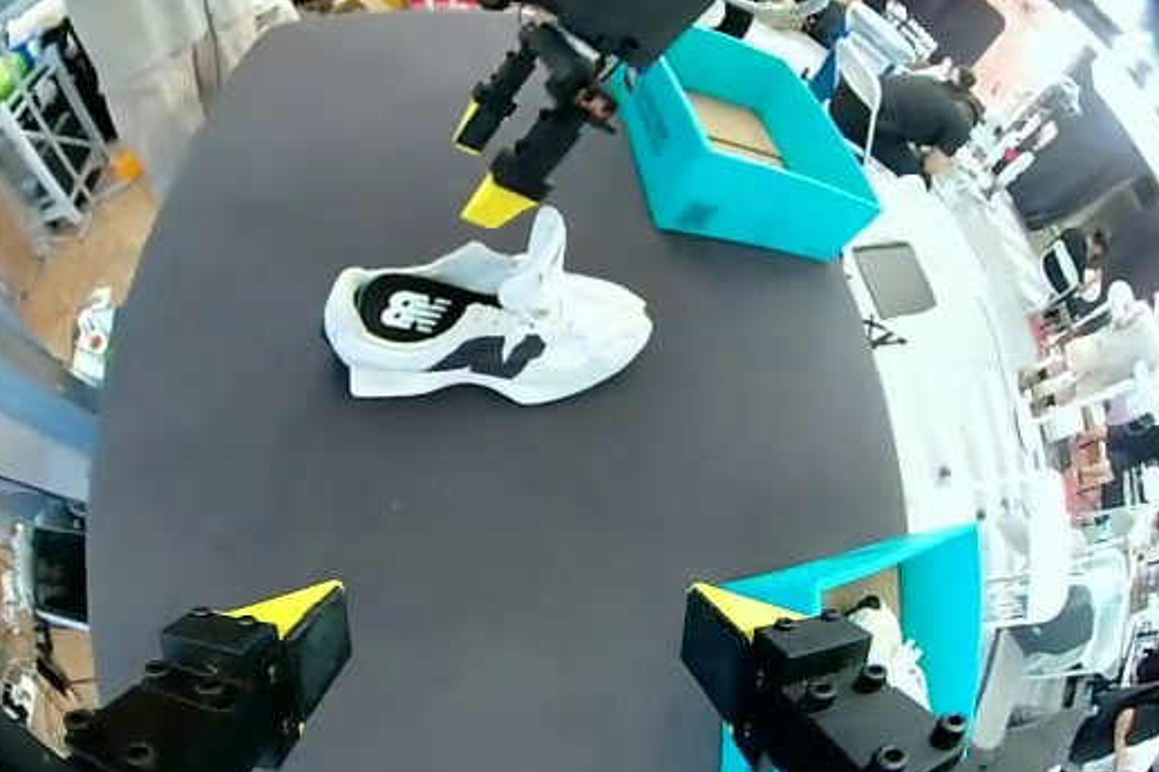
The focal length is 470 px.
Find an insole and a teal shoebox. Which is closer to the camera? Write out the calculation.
Insole: at (403, 307), depth ~ 35.9 cm
Teal shoebox: at (802, 200), depth ~ 44.6 cm
Depths: 35.9 < 44.6
Closer: insole
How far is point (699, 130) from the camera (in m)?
0.40
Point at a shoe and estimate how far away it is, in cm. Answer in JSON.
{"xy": [526, 330], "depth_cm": 36.9}
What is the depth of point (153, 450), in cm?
36.5
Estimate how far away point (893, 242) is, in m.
1.19
